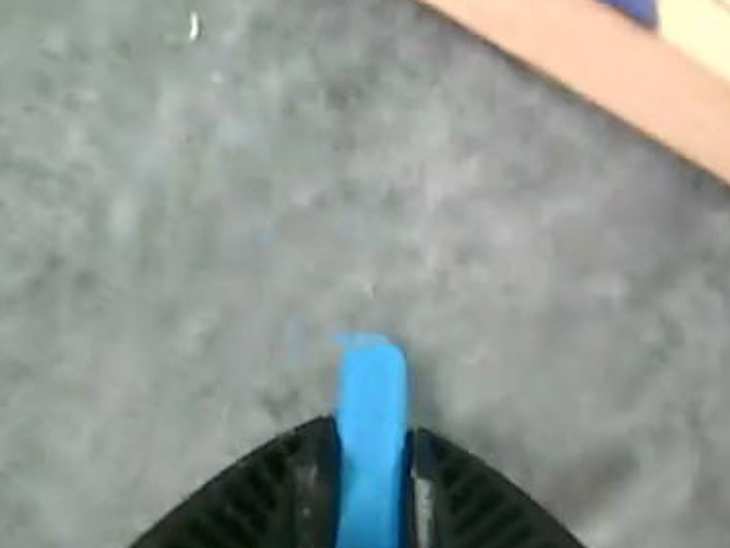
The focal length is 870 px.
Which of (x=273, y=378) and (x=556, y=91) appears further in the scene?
(x=273, y=378)

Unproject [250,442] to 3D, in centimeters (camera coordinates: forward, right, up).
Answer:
(13.8, -1.8, -2.6)

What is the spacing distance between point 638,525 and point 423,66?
3.25 inches

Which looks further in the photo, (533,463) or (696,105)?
(533,463)

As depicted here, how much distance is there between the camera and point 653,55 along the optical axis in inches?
3.94

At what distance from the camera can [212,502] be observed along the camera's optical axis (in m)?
0.11

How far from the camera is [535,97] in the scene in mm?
112

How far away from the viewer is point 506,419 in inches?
5.23

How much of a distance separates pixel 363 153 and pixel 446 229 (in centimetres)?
1.5

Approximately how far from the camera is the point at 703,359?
0.13 metres

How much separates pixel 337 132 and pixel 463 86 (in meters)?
0.02

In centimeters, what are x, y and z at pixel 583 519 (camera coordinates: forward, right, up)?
(14.0, 3.6, -4.0)

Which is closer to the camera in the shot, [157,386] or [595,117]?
[595,117]

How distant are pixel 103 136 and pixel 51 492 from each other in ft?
0.20

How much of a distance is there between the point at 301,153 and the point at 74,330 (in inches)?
1.71

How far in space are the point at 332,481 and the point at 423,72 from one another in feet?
0.18

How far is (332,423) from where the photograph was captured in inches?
4.92

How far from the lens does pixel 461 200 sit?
0.12 m

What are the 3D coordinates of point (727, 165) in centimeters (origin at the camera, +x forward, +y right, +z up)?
(10.5, 4.4, 1.3)

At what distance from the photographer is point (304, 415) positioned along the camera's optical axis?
13.5 centimetres

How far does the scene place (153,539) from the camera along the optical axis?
0.326 feet
